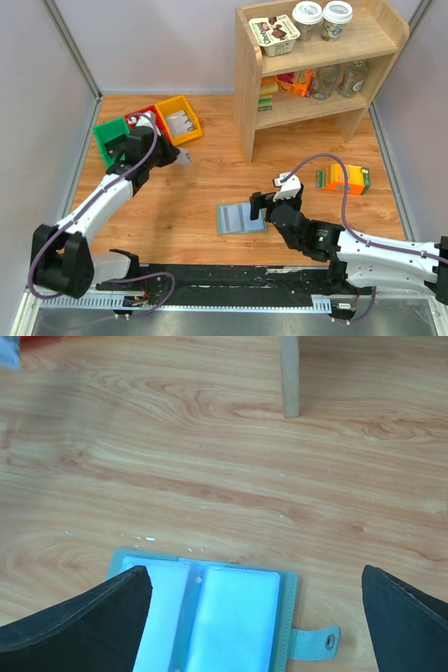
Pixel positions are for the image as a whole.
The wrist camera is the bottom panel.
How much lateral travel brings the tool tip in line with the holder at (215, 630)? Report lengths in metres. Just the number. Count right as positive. -0.024
